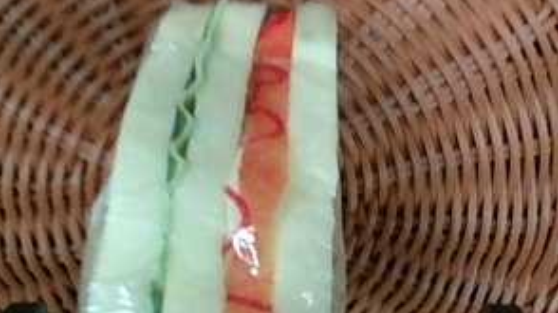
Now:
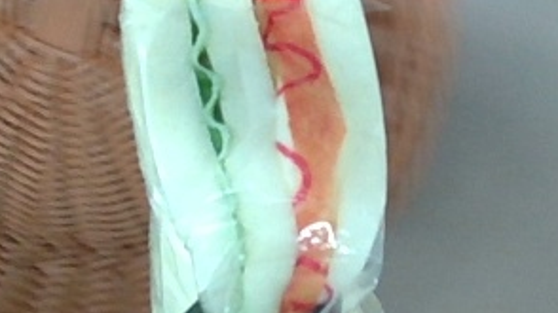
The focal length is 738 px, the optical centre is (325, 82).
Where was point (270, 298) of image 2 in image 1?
moved
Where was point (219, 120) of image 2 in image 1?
moved
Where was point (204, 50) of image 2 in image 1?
moved
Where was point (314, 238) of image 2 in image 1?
moved
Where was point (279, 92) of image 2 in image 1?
moved
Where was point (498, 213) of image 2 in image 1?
out of view
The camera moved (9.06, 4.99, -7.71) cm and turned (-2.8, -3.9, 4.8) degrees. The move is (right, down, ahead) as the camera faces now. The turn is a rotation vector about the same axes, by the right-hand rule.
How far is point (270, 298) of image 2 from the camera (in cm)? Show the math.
Match in image 1: it moved, so can't triangulate
Depth ≈ 14.0 cm
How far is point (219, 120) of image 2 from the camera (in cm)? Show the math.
Match in image 1: it moved, so can't triangulate
Depth ≈ 15.0 cm
